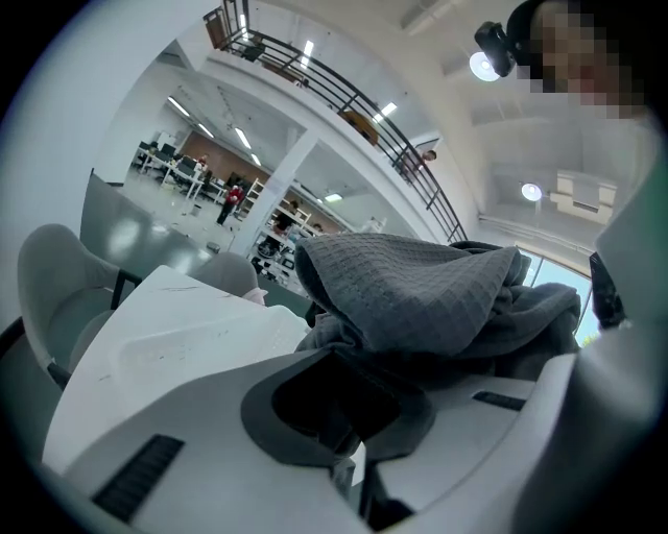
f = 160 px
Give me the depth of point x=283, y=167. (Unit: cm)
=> approximately 203.8 cm
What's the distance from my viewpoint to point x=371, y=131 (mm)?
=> approximately 2401 mm
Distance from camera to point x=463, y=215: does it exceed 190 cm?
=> yes
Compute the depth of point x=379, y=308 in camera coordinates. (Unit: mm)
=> approximately 110 mm
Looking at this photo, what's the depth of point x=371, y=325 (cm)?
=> approximately 10.9 cm
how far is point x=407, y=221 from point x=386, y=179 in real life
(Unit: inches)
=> approximately 37.3 in
